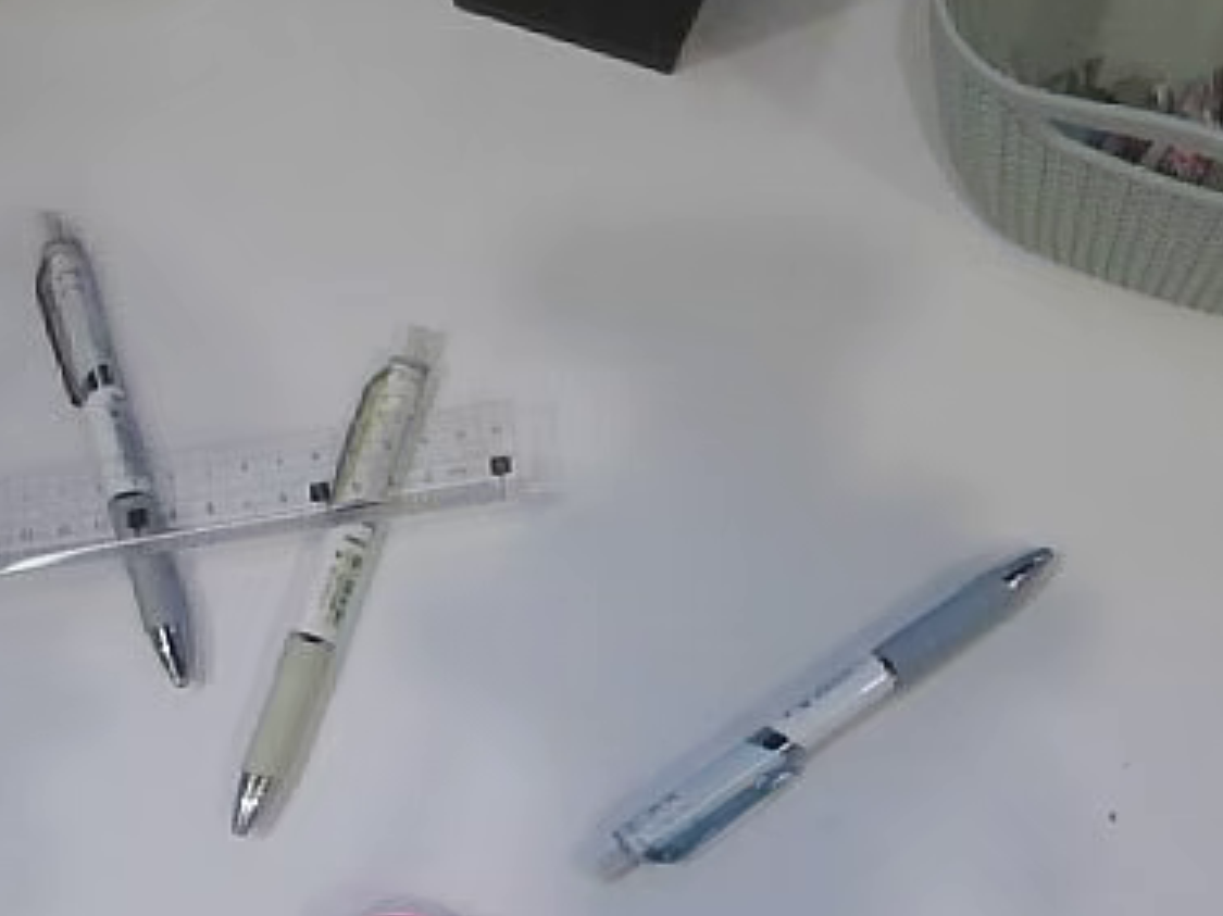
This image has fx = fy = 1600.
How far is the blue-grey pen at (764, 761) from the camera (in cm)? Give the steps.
True size: about 14.5 cm
Endpoints: (609, 875), (1051, 552)
Size in the image = sqrt((1051 - 609)^2 + (875 - 552)^2) = 547 px
Distance = focal length * true size / size in the image = 1600 * 14.5 / 547 = 42.4 cm
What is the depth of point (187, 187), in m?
0.476
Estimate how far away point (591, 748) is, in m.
0.428
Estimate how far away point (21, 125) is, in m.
0.484
